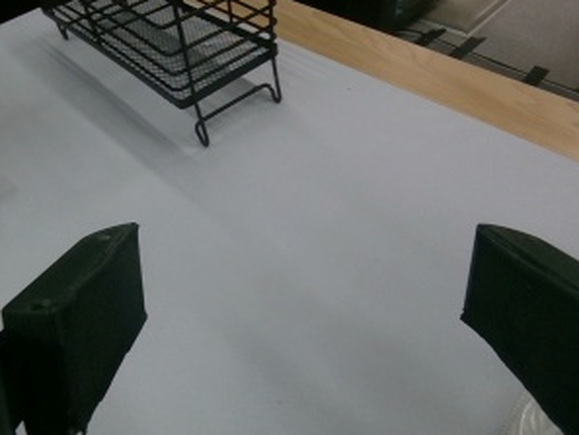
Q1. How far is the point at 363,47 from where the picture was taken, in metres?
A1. approximately 0.37 m

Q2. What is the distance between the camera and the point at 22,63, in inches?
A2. approximately 13 in

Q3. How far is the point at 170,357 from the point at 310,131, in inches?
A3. approximately 6 in

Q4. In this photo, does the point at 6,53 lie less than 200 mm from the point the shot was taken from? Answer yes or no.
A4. no

